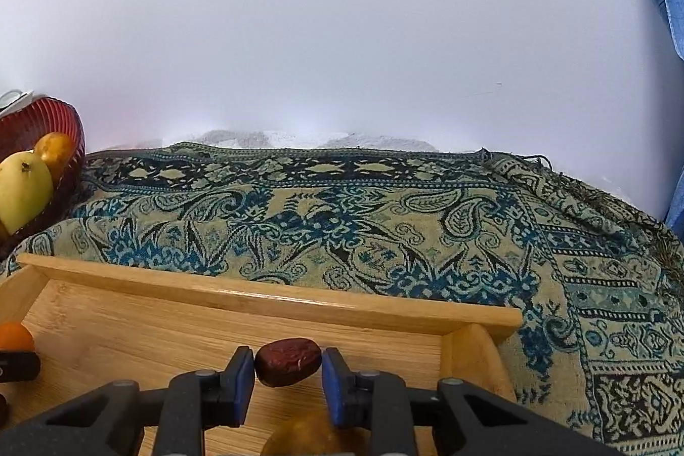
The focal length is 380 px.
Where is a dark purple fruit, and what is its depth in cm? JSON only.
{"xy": [284, 363], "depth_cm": 13.7}
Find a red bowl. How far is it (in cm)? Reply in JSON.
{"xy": [16, 132], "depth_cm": 40.4}
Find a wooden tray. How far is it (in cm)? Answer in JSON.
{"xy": [101, 324], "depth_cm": 23.3}
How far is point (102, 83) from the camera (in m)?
0.482
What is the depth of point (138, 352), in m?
0.215
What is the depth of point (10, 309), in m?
0.244
